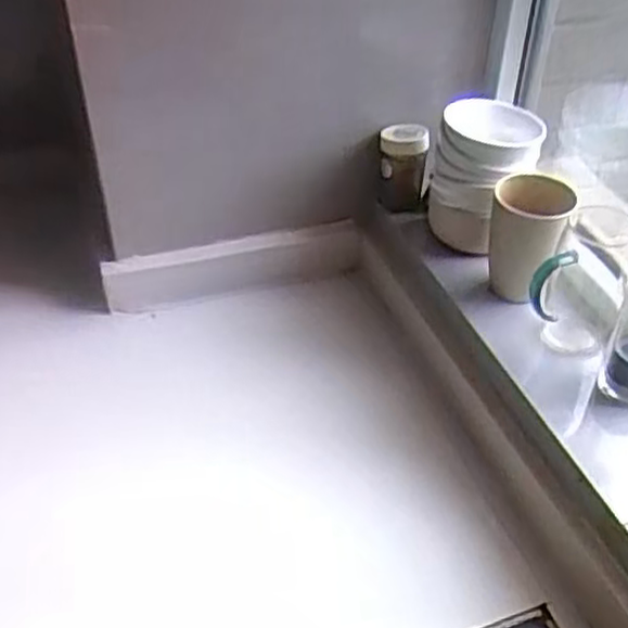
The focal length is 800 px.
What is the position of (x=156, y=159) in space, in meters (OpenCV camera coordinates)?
(-0.175, -0.171, 0.944)

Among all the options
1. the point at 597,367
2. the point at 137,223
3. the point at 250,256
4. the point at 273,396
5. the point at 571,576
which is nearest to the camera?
the point at 571,576

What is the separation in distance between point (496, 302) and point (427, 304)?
7.6cm

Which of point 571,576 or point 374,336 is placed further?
point 374,336

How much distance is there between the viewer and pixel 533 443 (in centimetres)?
68.6

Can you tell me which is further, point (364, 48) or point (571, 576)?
point (364, 48)

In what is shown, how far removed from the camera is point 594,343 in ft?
2.322

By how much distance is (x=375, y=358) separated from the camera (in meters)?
0.834

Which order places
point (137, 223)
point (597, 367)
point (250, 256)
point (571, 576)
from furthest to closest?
1. point (137, 223)
2. point (250, 256)
3. point (597, 367)
4. point (571, 576)

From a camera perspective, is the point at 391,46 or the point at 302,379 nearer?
the point at 302,379

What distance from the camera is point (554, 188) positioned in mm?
753

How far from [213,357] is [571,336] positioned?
14.25 inches

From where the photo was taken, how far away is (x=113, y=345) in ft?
2.804

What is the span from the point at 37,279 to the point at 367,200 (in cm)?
44.0

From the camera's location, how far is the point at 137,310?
881mm

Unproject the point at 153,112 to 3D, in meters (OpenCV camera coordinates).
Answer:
(-0.169, -0.212, 0.895)

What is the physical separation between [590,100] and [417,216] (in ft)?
0.719

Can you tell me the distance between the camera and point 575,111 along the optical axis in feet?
2.795

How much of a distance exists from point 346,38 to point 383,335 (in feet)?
1.183

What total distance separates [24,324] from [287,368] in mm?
293

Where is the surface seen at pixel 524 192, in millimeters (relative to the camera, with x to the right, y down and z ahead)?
(199, -114, 755)

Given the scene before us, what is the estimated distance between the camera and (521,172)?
765 mm

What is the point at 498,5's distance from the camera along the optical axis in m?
0.887
